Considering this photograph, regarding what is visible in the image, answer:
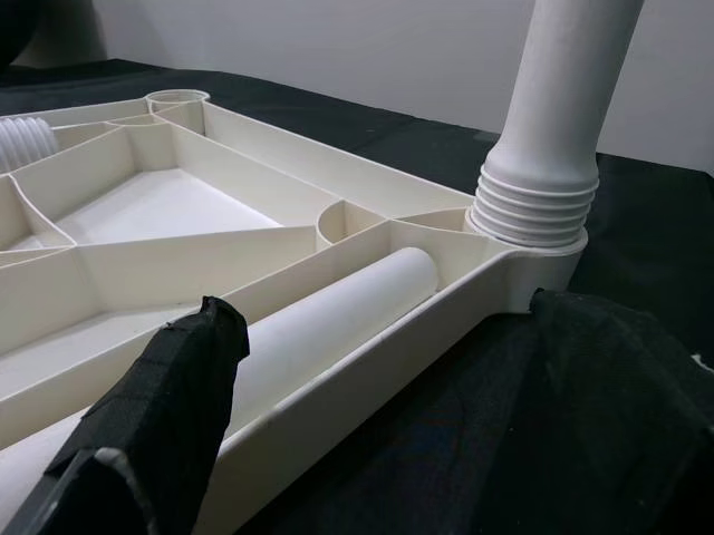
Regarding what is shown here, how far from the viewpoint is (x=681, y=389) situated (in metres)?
0.062

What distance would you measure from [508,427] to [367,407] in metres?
0.049

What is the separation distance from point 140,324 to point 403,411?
0.394 feet

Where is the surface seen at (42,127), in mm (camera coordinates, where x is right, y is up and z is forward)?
(-204, 87, 286)

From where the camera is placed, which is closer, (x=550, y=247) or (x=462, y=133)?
(x=550, y=247)

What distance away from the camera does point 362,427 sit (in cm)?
15.3

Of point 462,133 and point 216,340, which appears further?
point 462,133

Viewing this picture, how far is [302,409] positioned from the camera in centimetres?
12.2

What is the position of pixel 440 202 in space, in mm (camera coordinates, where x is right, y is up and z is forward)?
(39, 34, 244)

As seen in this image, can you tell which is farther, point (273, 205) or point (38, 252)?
point (273, 205)

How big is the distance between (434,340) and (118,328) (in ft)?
0.439

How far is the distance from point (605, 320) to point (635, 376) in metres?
0.011

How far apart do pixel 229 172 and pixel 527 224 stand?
206mm

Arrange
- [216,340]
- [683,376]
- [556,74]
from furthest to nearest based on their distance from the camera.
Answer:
[556,74] > [216,340] > [683,376]

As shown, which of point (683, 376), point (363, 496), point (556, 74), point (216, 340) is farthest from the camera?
point (556, 74)

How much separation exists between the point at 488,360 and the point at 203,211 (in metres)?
0.205

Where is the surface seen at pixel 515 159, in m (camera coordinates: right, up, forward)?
(0.061, 0.044, 0.188)

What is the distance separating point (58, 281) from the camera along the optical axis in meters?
0.185

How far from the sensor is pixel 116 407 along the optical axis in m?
0.063

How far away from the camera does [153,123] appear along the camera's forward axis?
36.7cm

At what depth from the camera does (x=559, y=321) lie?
0.295 ft

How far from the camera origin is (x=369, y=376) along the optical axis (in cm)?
14.2

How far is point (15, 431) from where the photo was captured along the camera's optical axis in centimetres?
12.2
